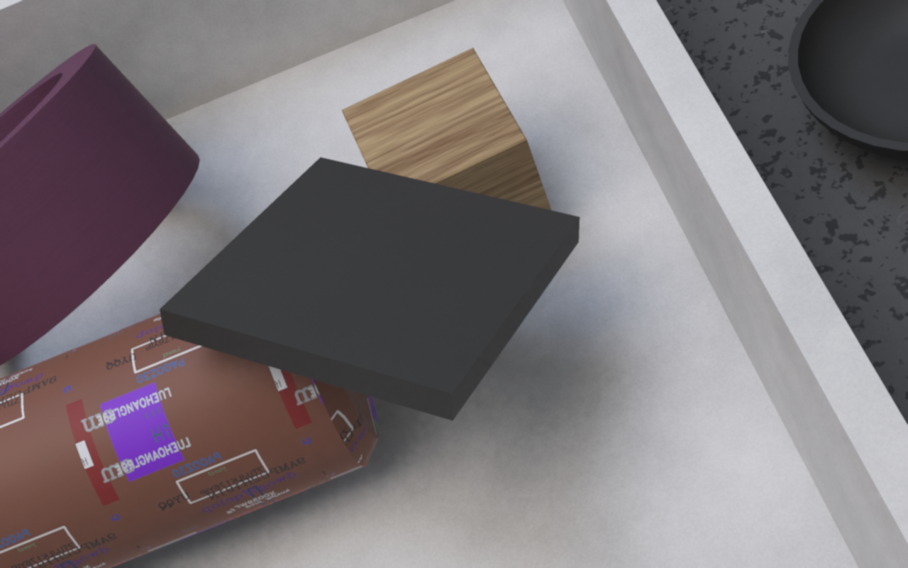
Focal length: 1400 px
Operator: What's the distance to the tile located at (377, 285) from the camera position? Roughly is fine.
Robot: Somewhere near 363 mm.
Operator: In this picture, how far from the camera is pixel (848, 105)? Roughly is fine.
Robot: 441 mm.
Operator: Tell me the distance between the camera and pixel (462, 35). Roughly is fine.
Robot: That's 512 mm.
Operator: How far away does pixel (709, 235) sit from the point where this was shot? Roughly is fine.
Robot: Depth: 381 mm.
Operator: Estimate the distance from the camera to pixel (223, 161). Roughly is fine.
Robot: It's 508 mm away.
Operator: distance camera pixel (636, 30)
Roughly is fine.
Robot: 387 mm.
